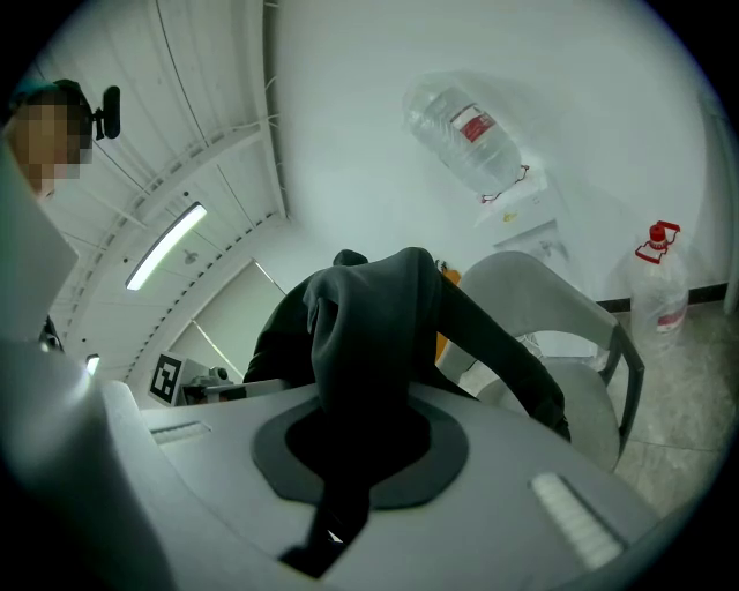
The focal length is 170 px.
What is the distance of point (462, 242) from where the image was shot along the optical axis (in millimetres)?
993

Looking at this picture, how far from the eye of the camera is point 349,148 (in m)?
1.085

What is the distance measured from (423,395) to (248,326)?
4.012m

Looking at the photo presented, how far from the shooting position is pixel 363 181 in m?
1.249

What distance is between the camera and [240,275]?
10.521 feet

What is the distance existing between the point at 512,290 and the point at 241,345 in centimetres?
421.6

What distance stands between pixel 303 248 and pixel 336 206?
1.898 meters

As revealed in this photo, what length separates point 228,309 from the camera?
3101 millimetres

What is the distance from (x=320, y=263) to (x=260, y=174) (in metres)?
1.911

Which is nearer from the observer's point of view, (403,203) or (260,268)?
(403,203)

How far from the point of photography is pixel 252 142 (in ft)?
4.806

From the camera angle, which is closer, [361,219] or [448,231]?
[448,231]

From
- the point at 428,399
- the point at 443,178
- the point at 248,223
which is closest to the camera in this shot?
the point at 428,399

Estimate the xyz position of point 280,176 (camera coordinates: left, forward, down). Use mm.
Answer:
(1359, 2293, -1797)

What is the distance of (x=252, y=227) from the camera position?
3158mm

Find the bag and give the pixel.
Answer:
[370,322]

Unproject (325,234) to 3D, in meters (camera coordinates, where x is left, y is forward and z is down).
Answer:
(0.615, 2.474, -0.821)

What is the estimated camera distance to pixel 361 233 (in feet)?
5.812
